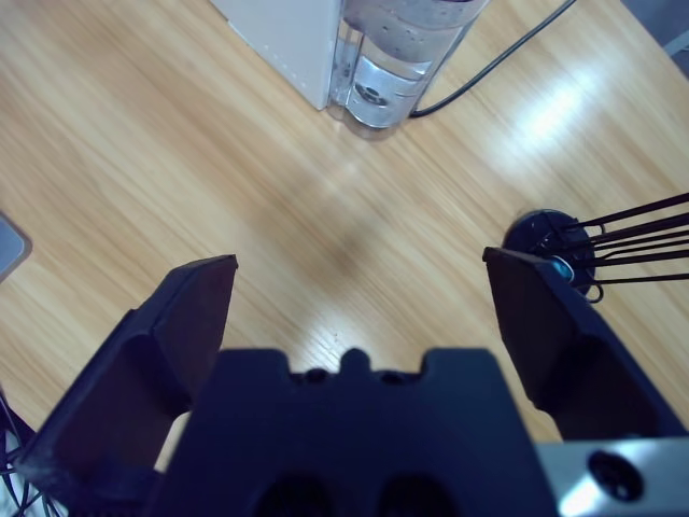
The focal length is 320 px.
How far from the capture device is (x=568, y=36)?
1.248 feet

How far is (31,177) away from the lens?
27.2 cm

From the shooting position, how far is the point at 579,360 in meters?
0.073

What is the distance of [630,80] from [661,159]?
4.27 inches

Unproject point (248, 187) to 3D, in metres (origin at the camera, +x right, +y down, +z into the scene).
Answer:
(-0.100, -0.081, 0.303)

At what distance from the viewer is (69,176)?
0.910 feet

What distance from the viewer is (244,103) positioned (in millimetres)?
309

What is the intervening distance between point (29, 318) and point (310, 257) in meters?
0.243

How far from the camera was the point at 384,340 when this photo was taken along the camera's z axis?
31.4cm

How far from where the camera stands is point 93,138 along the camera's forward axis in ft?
0.929

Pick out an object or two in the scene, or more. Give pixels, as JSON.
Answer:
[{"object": "black cable", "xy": [489, 68]}]

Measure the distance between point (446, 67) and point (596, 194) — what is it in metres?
0.227

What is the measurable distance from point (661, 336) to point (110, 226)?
59.8cm

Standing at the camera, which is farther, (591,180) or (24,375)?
(591,180)

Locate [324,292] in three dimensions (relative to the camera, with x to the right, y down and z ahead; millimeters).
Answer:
(-28, 18, 308)

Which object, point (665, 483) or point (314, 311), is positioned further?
point (314, 311)

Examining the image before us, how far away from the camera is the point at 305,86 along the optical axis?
298 mm

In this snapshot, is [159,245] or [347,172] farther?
[347,172]
